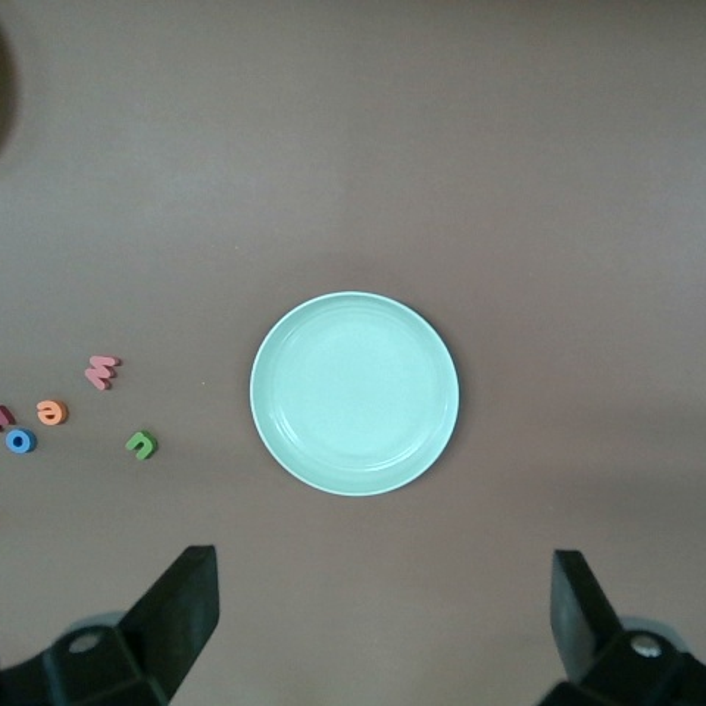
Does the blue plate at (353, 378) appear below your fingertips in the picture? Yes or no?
no
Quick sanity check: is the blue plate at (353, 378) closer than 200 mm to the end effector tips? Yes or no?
no
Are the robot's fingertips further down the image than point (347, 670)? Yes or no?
no
